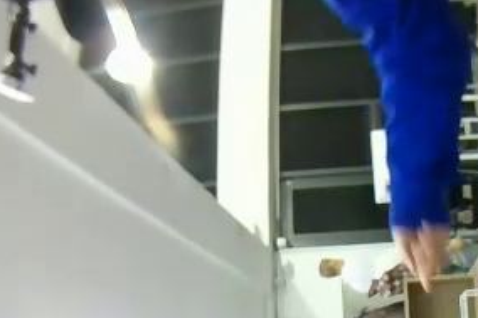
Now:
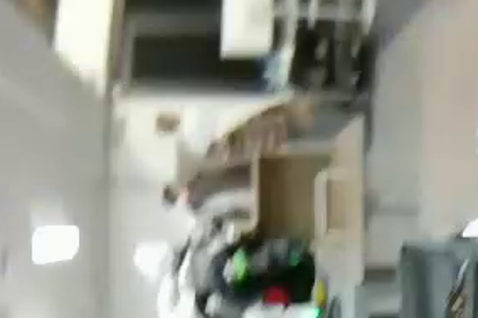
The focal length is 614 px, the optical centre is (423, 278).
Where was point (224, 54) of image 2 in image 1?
[378, 205]
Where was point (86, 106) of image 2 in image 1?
[252, 253]
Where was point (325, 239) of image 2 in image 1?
out of view
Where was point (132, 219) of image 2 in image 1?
out of view
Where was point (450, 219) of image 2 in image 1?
out of view
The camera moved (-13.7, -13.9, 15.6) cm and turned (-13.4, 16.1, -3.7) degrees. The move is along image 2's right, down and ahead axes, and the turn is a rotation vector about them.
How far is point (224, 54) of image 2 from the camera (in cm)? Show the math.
In image 1: (378, 205)
Lens distortion: too large to triangulate
Depth by eye ≈ 478.7 cm
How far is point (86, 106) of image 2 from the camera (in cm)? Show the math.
In image 1: (252, 253)
Lens distortion: too large to triangulate
Depth by eye ≈ 431.4 cm
